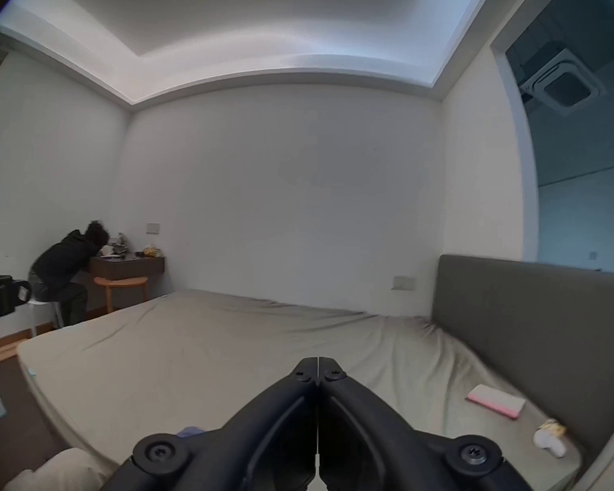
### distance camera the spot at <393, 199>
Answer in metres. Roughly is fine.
1.58 m

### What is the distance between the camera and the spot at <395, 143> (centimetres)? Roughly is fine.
158 cm

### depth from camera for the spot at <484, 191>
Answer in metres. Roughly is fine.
1.03 m

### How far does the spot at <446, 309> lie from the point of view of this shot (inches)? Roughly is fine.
49 in

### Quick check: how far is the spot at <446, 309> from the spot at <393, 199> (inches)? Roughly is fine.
34 in

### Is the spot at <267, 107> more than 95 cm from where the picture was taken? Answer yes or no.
yes

